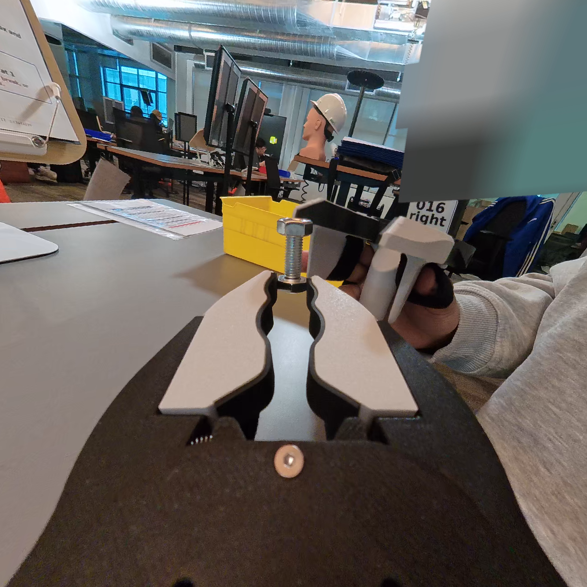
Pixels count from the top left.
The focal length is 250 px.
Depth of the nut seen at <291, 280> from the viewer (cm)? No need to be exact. 14 centimeters
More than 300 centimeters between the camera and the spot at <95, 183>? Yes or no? no
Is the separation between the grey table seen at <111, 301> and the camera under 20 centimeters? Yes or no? no
